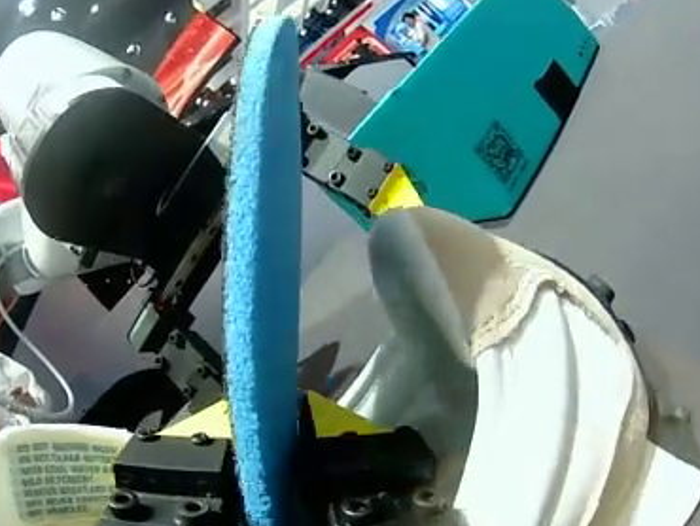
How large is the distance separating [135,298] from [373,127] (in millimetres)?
2453

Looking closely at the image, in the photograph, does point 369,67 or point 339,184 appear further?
point 369,67

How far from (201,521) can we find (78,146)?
12.6cm

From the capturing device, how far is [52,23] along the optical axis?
3696 millimetres

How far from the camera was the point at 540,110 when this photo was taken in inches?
13.01

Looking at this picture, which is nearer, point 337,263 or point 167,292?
point 167,292

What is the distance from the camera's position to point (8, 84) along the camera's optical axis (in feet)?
0.618

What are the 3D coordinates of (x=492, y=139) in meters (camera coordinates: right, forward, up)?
(0.124, 0.313, 0.101)

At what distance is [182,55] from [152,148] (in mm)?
7036

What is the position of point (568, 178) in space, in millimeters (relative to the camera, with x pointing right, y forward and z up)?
(174, 277, 62)

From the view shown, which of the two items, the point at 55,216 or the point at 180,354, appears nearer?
the point at 55,216

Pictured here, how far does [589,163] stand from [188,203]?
279 millimetres

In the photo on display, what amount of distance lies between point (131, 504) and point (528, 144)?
367mm

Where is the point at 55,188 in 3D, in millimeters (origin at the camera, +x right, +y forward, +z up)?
(-103, 113, 27)

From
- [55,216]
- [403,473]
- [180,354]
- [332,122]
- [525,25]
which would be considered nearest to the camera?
[403,473]

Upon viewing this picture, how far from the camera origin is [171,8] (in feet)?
17.130

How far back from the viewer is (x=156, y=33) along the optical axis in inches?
211.81

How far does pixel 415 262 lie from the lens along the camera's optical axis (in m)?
0.090

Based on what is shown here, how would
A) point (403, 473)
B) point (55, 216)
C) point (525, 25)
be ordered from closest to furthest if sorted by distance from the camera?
1. point (403, 473)
2. point (55, 216)
3. point (525, 25)

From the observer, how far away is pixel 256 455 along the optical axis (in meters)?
0.068

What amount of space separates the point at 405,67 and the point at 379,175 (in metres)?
3.072

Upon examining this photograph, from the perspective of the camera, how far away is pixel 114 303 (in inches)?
90.01

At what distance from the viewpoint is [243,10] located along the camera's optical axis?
6.116m
